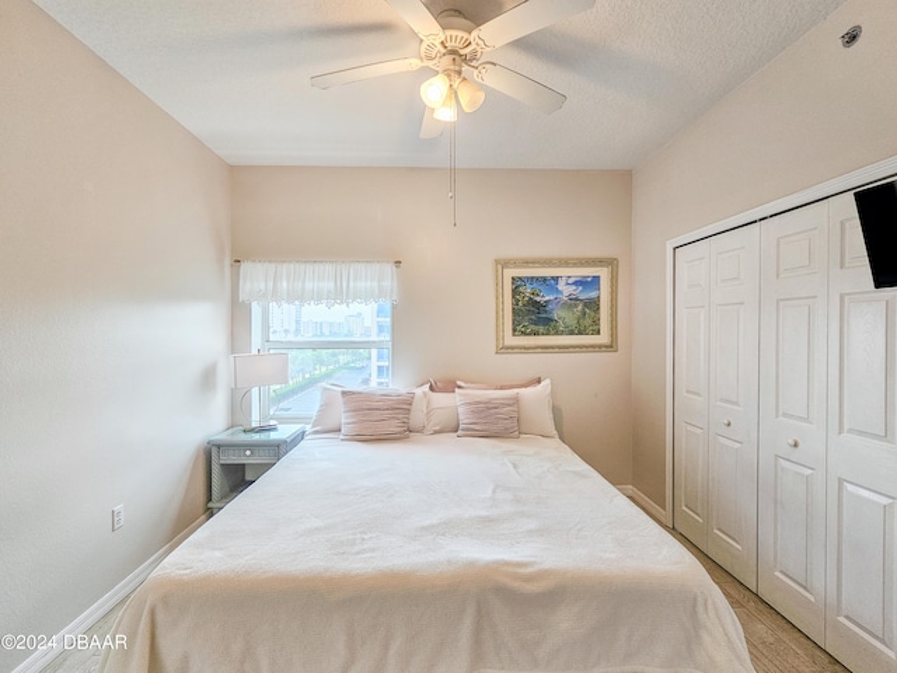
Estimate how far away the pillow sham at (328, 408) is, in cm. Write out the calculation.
Opposite edges: (331, 384), (324, 433)
True span: about 35.7 cm
Span in the image = sqrt((331 - 324)^2 + (433 - 384)^2) = 49 px
Focal length: about 420 px
Depth = focal length * true span / span in the image = 420 * 35.7 / 49 = 306.0 cm
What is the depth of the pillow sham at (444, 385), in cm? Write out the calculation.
Opposite edges: (429, 385), (456, 386)
True span: about 21.4 cm
Span in the image = sqrt((456 - 429)^2 + (386 - 385)^2) = 27 px
Depth = focal length * true span / span in the image = 420 * 21.4 / 27 = 332.9 cm
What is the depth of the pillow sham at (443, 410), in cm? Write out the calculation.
Opposite edges: (440, 392), (440, 433)
True span: about 29.2 cm
Span in the image = 433 - 392 = 41 px
Depth = focal length * true span / span in the image = 420 * 29.2 / 41 = 299.1 cm
